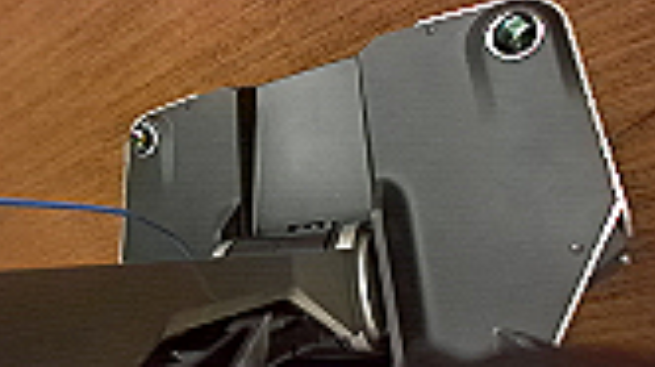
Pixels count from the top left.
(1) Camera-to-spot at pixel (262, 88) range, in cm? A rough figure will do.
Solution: Approx. 56 cm
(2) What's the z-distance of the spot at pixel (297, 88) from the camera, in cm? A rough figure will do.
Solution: Approx. 54 cm
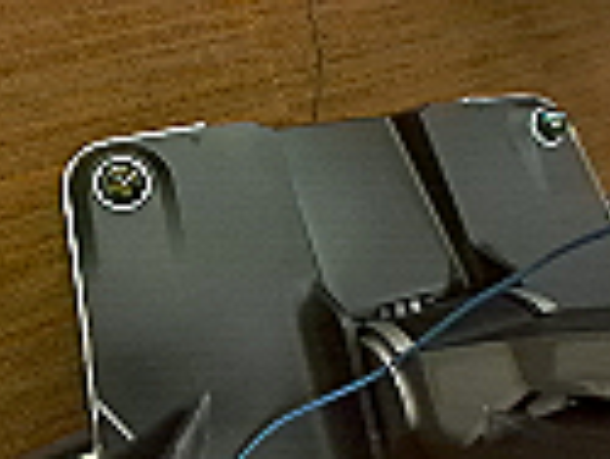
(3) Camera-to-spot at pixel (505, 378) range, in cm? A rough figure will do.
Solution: Approx. 29 cm
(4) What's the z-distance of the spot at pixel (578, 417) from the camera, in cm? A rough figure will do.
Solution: Approx. 29 cm
